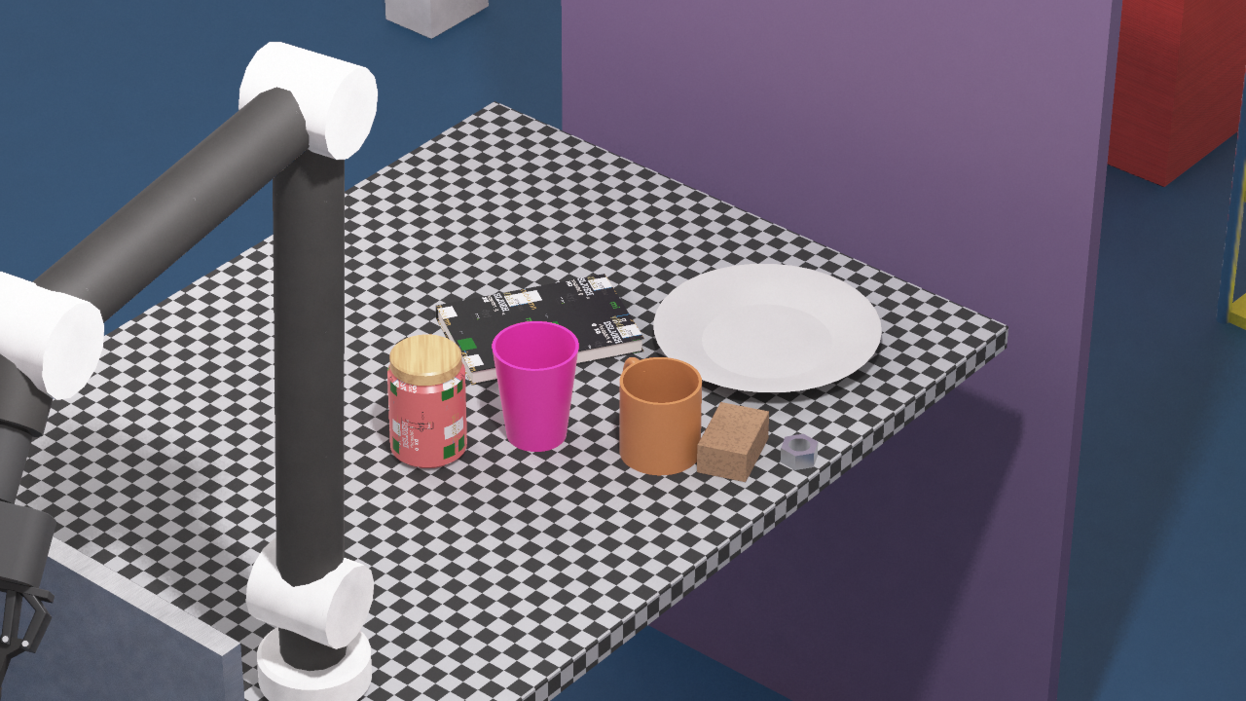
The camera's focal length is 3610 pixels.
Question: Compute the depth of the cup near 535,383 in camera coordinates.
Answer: Approx. 11.1 ft.

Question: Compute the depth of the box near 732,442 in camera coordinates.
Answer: Approx. 11.1 ft.

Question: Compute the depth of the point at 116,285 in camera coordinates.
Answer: Approx. 8.8 ft.

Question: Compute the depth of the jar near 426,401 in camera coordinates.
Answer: Approx. 11.0 ft.

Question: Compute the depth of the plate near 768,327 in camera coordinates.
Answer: Approx. 11.8 ft.

